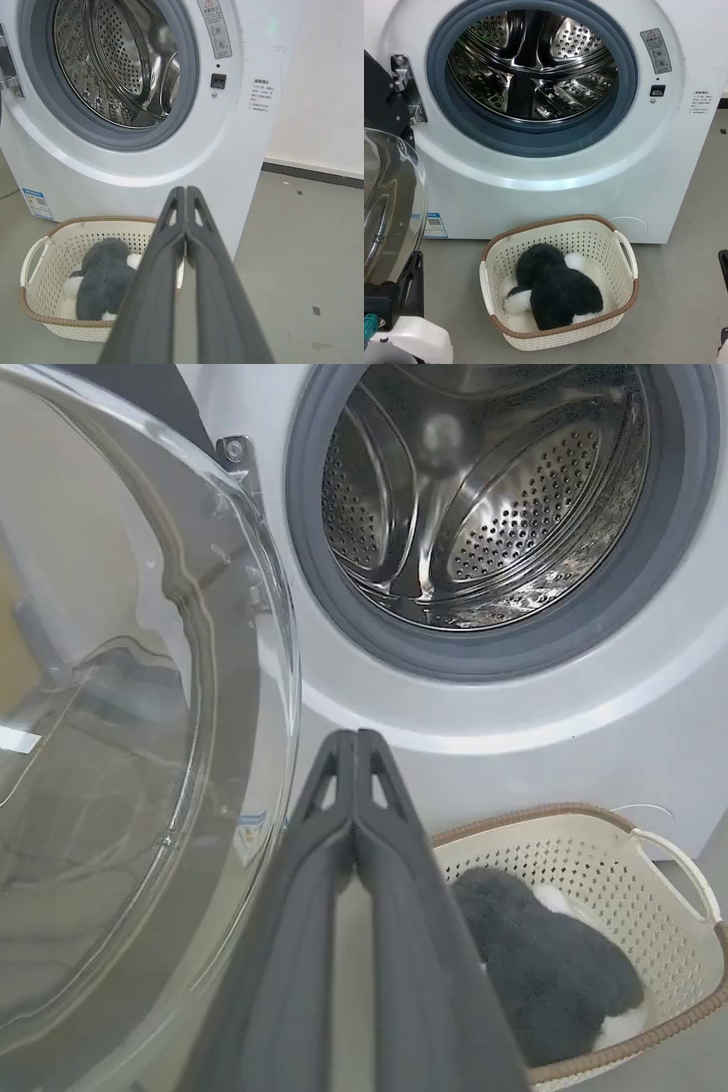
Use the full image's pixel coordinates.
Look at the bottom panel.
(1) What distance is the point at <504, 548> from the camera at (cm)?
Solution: 76.8 centimeters.
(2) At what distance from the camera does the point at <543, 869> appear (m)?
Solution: 0.619 meters.
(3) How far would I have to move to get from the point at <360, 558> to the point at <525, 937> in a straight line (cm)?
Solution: 59.5 centimeters.
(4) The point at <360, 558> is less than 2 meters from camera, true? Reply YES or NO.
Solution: YES.
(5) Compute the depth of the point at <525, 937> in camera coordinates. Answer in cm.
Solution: 48.9 centimeters.
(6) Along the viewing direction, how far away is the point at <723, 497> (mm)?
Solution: 381 millimeters.
